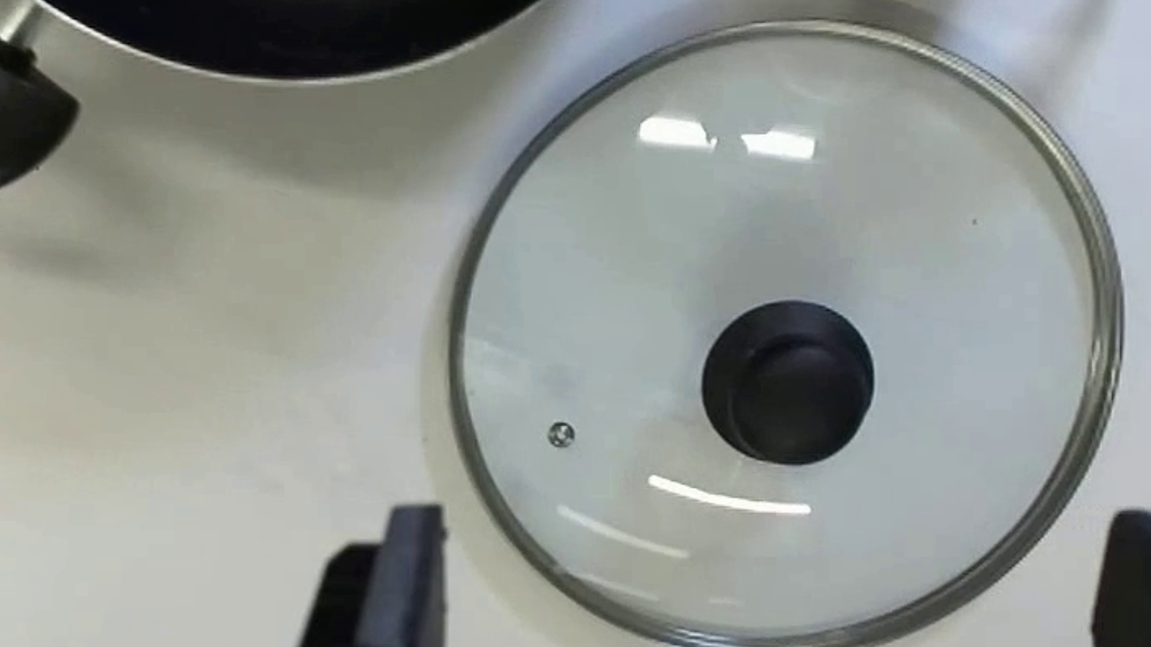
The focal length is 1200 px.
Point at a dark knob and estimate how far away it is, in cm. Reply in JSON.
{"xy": [791, 366], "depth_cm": 41.4}
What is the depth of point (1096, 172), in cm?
43.5
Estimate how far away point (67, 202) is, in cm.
45.3
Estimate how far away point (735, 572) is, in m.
0.493
